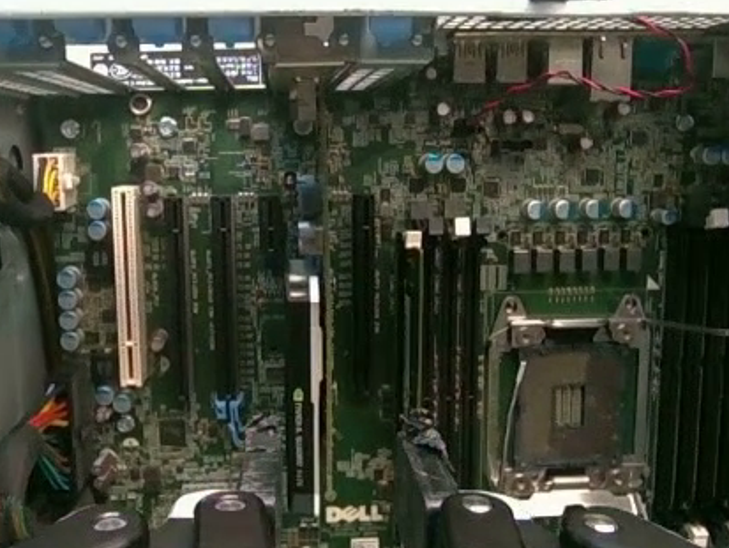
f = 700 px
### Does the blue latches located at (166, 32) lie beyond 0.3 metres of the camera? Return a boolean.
false

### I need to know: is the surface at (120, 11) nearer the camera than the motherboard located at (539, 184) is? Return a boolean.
true

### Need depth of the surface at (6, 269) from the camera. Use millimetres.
Around 262 millimetres.

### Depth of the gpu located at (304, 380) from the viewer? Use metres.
It's 0.244 metres away.

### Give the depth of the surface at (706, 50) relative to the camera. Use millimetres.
293 millimetres.

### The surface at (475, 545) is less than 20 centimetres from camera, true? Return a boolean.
true

